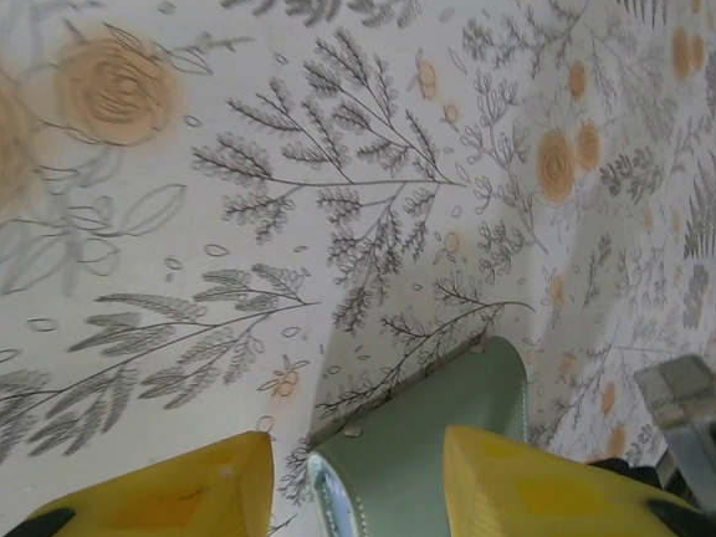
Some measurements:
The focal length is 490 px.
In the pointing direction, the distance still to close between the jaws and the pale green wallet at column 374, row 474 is 4.5 cm.
